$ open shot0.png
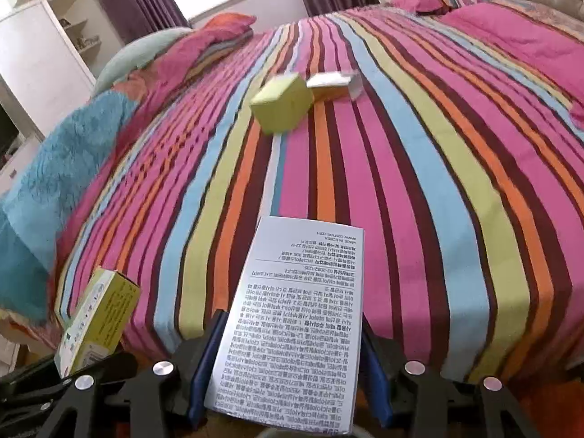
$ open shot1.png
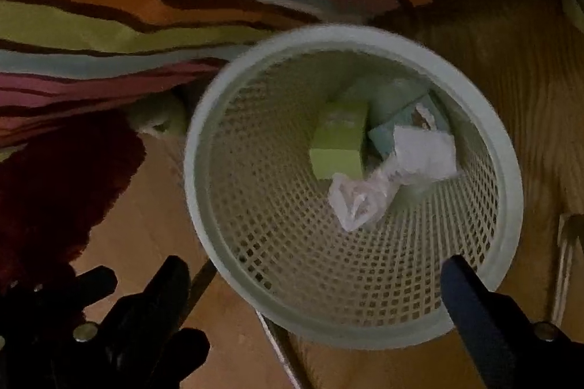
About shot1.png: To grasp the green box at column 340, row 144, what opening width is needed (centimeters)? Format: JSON {"value_cm": 5.8}
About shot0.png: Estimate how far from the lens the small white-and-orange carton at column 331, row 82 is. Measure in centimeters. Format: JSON {"value_cm": 33.8}
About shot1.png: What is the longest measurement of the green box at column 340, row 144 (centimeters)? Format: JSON {"value_cm": 9.1}
